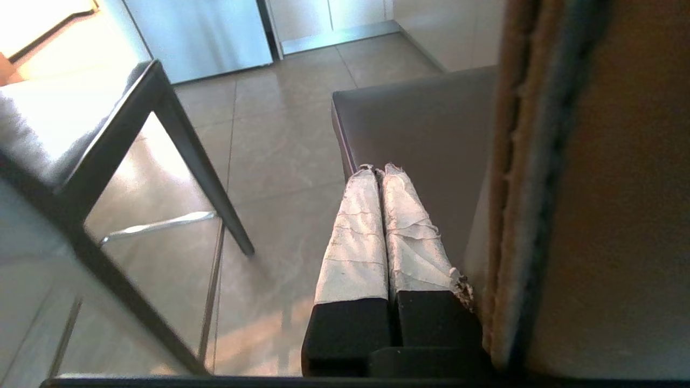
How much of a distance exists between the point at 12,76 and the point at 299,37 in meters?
1.959

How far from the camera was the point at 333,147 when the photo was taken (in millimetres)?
1355

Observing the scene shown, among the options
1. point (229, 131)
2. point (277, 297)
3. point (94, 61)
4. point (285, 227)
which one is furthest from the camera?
point (94, 61)

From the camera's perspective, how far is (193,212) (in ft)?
3.894

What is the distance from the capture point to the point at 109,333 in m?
0.875

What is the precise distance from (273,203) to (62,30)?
9.567 ft

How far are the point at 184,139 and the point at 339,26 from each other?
1607mm

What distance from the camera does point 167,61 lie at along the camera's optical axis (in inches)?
73.10

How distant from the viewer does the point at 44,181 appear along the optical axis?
0.325 metres

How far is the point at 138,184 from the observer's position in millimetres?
1339

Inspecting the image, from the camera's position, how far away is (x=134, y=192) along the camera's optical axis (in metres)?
1.305

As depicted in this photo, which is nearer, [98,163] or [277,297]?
[98,163]

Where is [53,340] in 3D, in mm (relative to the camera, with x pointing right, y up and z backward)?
(-748, -365, -875)

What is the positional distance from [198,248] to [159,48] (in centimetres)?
131.3

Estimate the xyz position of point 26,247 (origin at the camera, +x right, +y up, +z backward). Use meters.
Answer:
(-0.305, -0.047, -0.326)

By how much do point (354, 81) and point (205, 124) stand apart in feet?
2.446

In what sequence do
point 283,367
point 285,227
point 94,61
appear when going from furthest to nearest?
point 94,61 → point 285,227 → point 283,367

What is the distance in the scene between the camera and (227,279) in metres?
0.962

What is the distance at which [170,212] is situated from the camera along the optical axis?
1.202 metres

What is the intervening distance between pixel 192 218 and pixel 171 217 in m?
0.106

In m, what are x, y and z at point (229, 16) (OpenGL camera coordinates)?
(-0.600, 0.929, -1.766)

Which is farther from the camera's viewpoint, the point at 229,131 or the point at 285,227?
the point at 229,131

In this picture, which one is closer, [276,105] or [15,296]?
[15,296]
